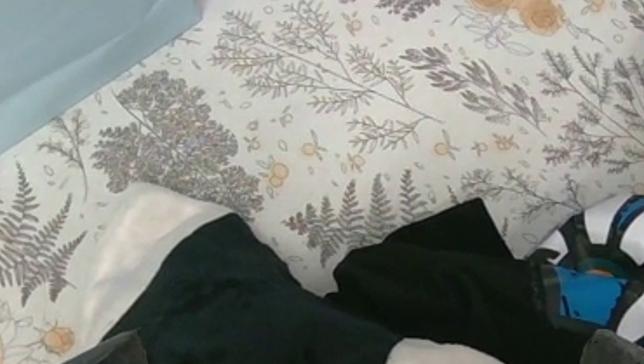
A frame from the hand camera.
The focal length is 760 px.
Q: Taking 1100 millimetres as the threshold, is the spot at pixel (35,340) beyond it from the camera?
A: nope
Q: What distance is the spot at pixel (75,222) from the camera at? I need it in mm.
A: About 503 millimetres from the camera.
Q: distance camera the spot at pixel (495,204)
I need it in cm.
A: That's 49.3 centimetres.
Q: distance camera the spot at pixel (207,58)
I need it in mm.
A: Roughly 535 millimetres from the viewpoint.
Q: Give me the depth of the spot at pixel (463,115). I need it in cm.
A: Estimated at 51.4 centimetres.
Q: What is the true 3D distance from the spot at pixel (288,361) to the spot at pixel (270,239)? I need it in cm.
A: Estimated: 16.1 centimetres.
